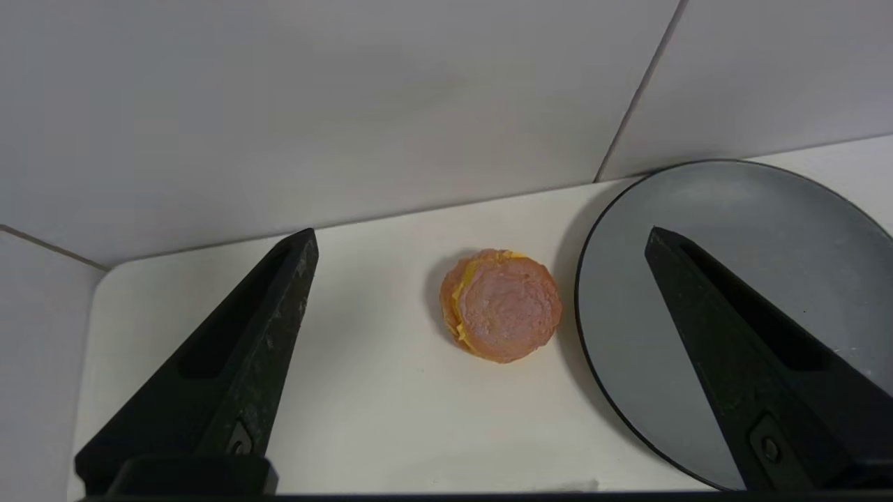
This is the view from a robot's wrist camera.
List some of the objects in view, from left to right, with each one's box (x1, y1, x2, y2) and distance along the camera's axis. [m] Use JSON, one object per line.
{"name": "round sandwich", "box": [440, 249, 562, 363], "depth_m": 0.279}
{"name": "gray plate", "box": [575, 161, 893, 489], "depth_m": 0.317}

